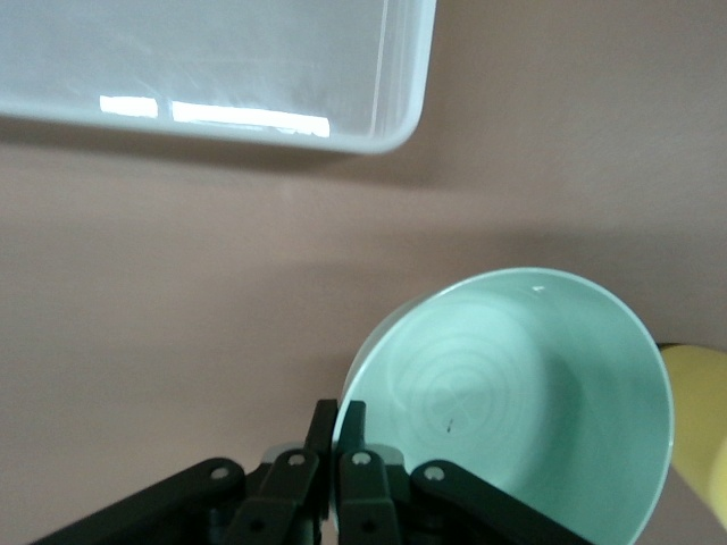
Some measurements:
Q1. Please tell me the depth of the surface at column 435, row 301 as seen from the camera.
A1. Approx. 17.7 cm

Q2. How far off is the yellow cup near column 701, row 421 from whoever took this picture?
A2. Approx. 19.3 cm

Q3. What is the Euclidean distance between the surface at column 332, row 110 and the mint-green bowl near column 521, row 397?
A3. Approx. 16.9 cm

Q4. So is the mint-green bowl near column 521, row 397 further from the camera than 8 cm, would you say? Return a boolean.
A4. True

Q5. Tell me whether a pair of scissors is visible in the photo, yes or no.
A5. No, none visible

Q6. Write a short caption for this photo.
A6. Gripper at a cup's rim

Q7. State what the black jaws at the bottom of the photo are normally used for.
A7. They are used for gripping and holding objects.

